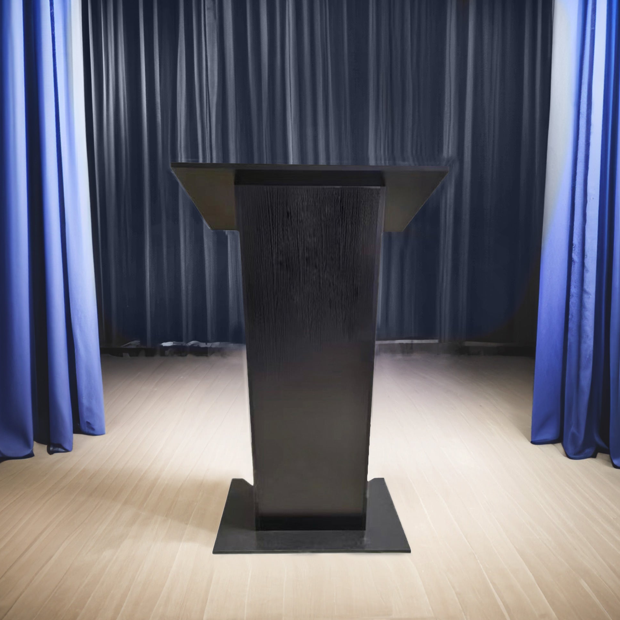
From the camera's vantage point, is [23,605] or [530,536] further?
[530,536]

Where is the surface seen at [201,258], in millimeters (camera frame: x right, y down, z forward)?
(-694, -331, 3591)

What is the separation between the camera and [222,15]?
3.36 metres

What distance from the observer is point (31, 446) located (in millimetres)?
1932

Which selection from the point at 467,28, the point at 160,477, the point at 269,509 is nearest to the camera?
the point at 269,509

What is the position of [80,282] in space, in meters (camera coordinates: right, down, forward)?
(-0.86, -0.10, 2.09)

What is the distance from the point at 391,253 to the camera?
3571 mm

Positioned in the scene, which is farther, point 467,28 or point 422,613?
point 467,28

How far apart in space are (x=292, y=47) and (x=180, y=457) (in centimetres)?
256

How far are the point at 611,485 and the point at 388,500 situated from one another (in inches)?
28.7

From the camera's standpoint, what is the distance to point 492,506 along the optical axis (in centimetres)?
160

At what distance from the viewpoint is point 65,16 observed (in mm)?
2008

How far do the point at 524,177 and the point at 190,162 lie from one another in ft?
9.52

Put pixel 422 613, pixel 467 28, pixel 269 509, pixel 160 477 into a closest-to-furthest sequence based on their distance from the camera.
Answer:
pixel 422 613
pixel 269 509
pixel 160 477
pixel 467 28

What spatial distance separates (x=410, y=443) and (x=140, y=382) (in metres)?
1.54

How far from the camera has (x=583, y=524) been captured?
1498 mm

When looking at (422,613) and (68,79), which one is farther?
(68,79)

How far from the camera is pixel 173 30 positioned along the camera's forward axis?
3.39 meters

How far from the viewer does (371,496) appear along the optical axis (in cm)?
160

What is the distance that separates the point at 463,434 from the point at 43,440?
5.19 ft

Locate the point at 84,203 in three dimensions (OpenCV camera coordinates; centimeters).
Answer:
(-86, -40, 212)

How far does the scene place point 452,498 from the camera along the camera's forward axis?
165 cm

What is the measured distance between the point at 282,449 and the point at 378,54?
2865 mm
